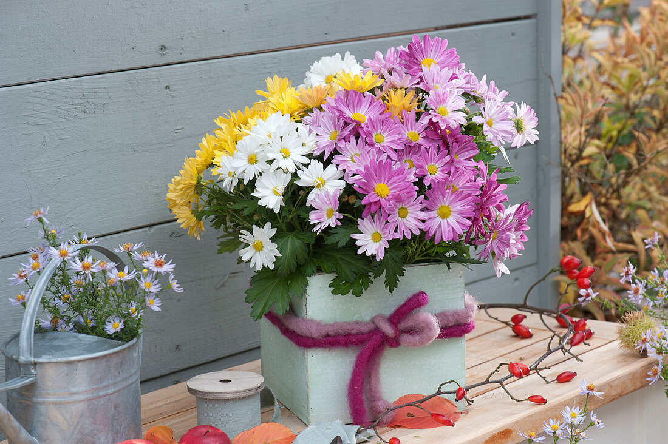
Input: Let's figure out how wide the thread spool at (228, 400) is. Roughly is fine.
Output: Probably around 6 cm.
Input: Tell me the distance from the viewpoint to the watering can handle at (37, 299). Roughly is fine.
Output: About 78 cm.
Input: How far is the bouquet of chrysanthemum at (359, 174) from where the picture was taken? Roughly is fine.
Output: 81 cm or so.
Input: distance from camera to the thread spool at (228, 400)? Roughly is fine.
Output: The thread spool at (228, 400) sits about 84 cm away.
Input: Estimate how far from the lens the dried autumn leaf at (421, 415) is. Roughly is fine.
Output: About 90 cm.
